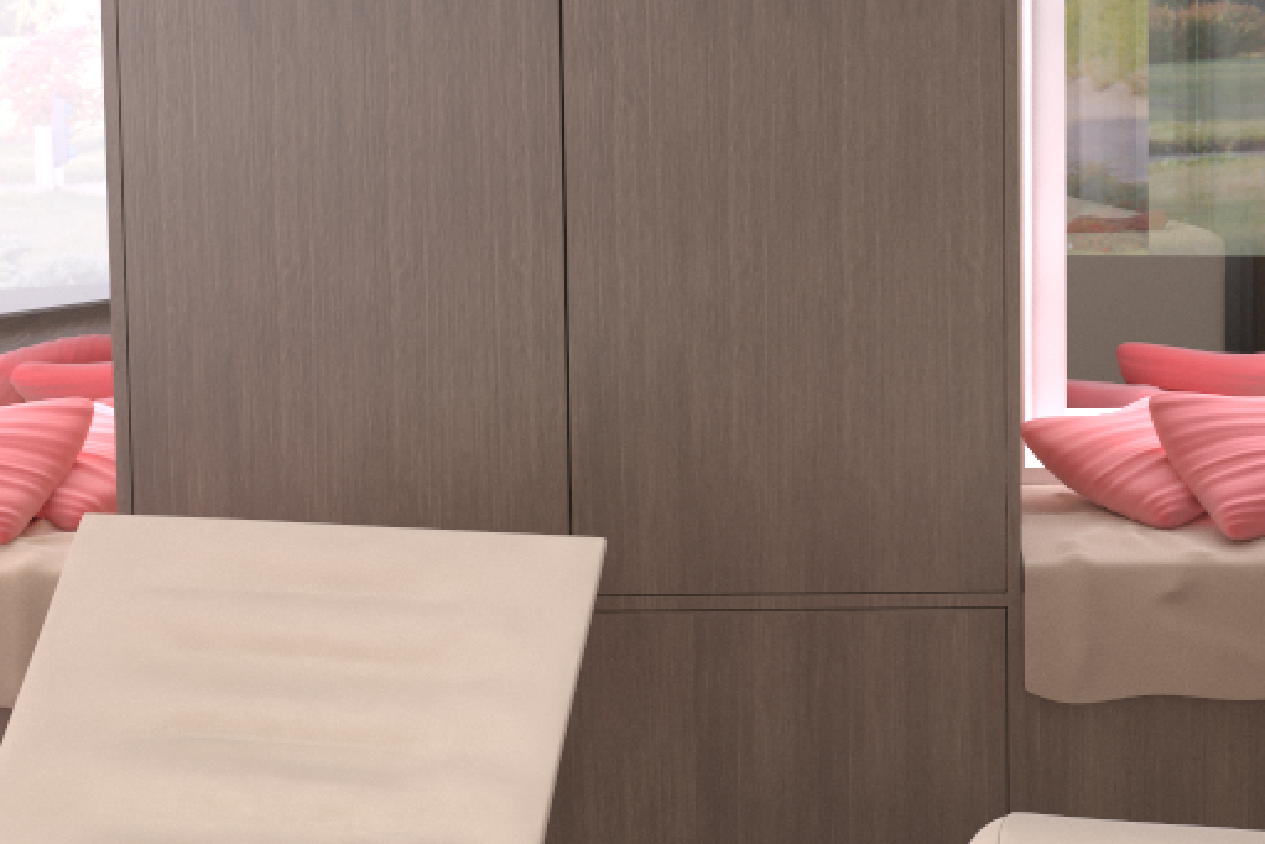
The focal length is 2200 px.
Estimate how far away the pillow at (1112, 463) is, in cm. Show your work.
Endpoints: (1022, 424), (1202, 513)
Actual size ≈ 35.3 cm
Size in the image = √((1202 − 1022)² + (513 − 424)²) = 201 px
Depth = focal length × actual size / size in the image = 2200 × 35.3 / 201 = 386.4 cm
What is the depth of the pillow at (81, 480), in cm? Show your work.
Endpoints: (111, 403), (53, 524)
Actual size ≈ 23.9 cm
Size in the image = √((111 − 53)² + (524 − 403)²) = 134 px
Depth = focal length × actual size / size in the image = 2200 × 23.9 / 134 = 392.4 cm
